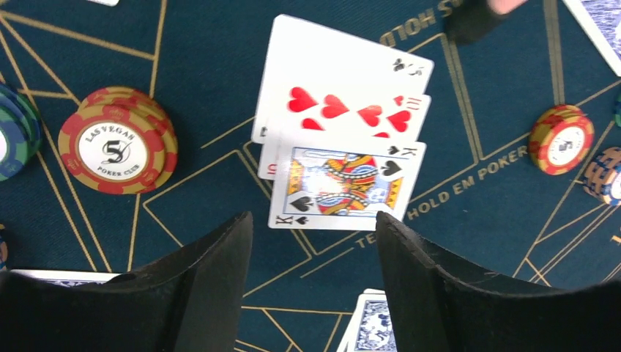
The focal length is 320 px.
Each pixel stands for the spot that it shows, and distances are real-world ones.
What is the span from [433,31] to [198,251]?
0.518 ft

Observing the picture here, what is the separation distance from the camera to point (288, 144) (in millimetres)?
174

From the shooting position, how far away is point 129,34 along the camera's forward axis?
13.7 cm

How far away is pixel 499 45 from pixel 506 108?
40 millimetres

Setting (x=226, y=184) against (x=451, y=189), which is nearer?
(x=226, y=184)

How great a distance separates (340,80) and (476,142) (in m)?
0.101

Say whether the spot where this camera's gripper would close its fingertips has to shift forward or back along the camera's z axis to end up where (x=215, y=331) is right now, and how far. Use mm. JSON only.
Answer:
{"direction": "back", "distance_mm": 55}

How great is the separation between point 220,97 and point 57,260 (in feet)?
0.418

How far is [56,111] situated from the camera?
0.142 metres

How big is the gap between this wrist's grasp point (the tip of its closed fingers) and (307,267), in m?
0.073

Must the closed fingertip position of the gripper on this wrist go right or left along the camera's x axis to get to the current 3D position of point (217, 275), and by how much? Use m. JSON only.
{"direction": "left", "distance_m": 0.027}

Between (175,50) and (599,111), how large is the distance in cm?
26.9

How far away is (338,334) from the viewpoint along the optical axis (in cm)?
24.8

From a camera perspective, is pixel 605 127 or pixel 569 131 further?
pixel 605 127

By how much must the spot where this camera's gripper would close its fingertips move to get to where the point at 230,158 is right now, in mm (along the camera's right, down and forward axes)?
(-44, -38, 22)

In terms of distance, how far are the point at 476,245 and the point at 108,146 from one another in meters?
0.246

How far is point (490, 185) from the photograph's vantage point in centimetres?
22.1

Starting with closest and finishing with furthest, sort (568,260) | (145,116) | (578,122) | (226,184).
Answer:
(145,116), (226,184), (578,122), (568,260)

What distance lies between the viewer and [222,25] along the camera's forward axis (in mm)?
144

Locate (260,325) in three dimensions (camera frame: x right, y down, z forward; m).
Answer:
(-0.040, 0.104, 0.226)

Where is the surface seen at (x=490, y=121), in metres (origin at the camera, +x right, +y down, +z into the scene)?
(0.110, -0.037, 0.199)

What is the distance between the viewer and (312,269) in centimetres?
21.5

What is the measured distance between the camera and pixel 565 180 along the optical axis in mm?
236

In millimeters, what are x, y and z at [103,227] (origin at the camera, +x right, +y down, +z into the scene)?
(-115, 25, 170)

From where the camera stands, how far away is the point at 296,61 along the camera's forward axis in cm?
15.7

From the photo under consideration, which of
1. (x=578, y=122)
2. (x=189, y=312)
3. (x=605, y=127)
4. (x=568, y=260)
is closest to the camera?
(x=189, y=312)

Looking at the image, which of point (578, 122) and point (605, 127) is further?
point (605, 127)
